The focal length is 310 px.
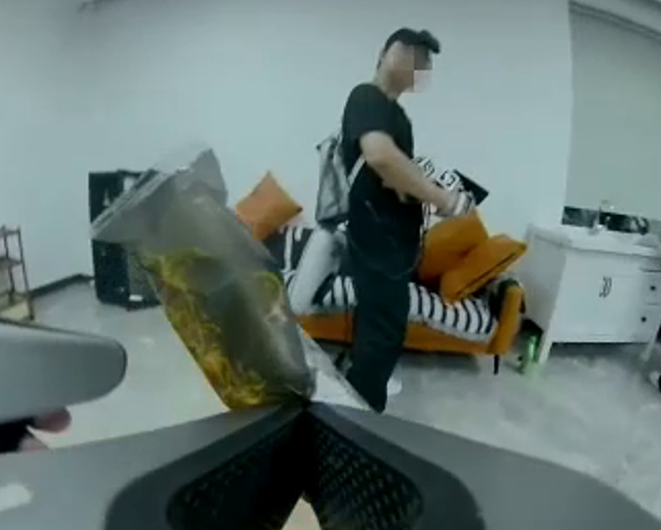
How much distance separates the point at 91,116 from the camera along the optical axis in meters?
2.121

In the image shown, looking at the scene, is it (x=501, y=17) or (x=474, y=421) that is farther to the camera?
(x=501, y=17)

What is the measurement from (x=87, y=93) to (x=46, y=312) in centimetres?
191.9

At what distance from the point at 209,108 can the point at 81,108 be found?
1366 millimetres

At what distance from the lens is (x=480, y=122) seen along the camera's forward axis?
1842mm

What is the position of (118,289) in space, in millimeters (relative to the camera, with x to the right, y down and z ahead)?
(-1641, 207, 2108)

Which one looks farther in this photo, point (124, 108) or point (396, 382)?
point (124, 108)

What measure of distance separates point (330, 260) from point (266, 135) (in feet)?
4.057

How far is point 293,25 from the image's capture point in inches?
71.00

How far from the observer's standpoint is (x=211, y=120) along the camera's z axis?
6.726ft

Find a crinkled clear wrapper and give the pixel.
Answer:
[204, 279]

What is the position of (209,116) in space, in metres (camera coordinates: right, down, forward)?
(-0.885, -1.092, 2.041)

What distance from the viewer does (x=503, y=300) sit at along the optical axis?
1.492 metres

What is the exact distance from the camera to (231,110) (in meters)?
2.014

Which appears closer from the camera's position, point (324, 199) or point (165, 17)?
point (324, 199)

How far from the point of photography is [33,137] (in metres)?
1.799

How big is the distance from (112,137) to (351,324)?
245.8cm

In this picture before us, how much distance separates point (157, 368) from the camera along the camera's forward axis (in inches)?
58.55
